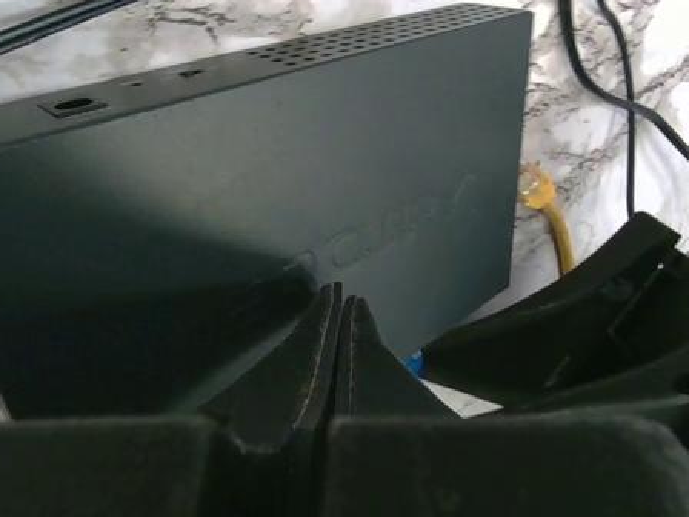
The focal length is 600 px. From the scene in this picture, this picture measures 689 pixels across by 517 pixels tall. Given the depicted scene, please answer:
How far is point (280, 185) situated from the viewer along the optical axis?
0.430 ft

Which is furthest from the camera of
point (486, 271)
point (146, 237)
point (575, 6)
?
point (575, 6)

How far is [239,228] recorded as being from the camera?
128 mm

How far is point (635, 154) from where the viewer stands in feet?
1.055

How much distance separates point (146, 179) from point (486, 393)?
0.595ft

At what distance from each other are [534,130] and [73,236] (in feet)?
0.627

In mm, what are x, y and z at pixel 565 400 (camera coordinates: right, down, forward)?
(71, 46, 193)

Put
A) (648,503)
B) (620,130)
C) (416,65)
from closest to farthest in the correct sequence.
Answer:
1. (648,503)
2. (416,65)
3. (620,130)

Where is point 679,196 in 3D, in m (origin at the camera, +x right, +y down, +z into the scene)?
(0.227, -0.042, 0.395)

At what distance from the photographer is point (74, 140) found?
0.327 feet

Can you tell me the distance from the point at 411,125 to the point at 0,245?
3.77 inches

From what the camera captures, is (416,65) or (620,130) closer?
(416,65)

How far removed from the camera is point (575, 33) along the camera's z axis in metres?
0.235

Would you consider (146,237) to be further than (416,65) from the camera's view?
No

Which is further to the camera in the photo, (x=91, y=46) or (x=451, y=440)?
(x=91, y=46)

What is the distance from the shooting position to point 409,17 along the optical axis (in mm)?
167

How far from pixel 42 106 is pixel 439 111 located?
0.094 metres

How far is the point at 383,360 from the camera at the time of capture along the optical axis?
9.8 centimetres

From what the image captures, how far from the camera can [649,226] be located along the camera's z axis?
0.241 m

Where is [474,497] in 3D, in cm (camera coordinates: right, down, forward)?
(0.7, 1.3, 3.4)

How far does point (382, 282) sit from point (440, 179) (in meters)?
0.033

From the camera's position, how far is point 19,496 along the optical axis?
3.4 cm

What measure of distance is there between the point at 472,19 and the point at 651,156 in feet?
0.748
